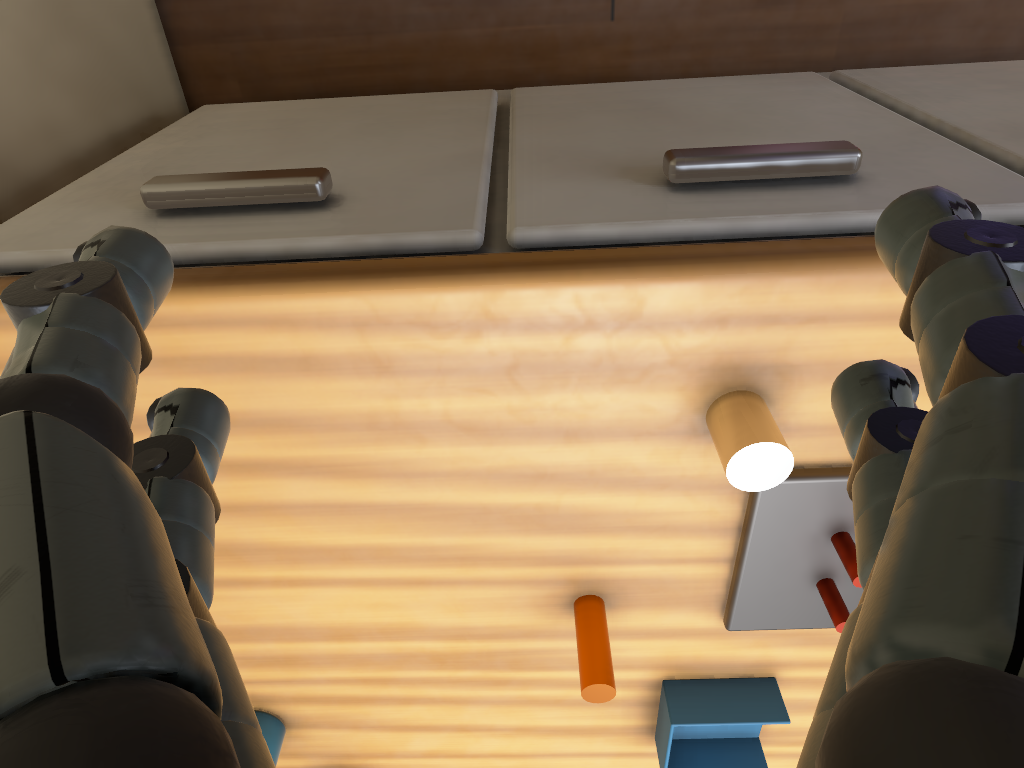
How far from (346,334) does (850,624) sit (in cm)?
41.5

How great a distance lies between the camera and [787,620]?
0.628 m

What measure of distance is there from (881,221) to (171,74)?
1.392 metres

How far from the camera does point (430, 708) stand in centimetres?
74.6

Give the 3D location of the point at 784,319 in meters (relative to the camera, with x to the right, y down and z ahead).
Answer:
(0.189, -0.045, 0.460)

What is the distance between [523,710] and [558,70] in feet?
3.478

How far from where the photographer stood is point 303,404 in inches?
19.84

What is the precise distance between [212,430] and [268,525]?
1.573 ft

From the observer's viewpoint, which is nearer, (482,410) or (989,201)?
(482,410)

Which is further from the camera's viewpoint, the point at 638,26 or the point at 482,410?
the point at 638,26

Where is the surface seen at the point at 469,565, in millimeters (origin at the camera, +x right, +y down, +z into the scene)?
(-39, 166, 608)

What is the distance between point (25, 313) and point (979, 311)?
0.130 metres

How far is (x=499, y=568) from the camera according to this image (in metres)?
0.610

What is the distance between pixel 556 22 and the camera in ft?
3.867

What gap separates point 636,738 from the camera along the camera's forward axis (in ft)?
2.564

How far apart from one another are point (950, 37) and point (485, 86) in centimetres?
83.9

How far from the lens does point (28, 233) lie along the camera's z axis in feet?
2.061

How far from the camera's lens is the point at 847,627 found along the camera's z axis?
0.094 metres

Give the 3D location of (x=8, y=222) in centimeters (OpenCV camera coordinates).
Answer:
(-49.8, -16.0, 65.7)

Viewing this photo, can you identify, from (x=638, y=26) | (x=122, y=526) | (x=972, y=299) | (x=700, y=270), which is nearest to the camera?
(x=122, y=526)

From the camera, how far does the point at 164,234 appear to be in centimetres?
60.7

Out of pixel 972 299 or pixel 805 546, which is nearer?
pixel 972 299

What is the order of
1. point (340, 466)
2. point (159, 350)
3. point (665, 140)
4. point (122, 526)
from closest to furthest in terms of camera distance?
point (122, 526) → point (159, 350) → point (340, 466) → point (665, 140)
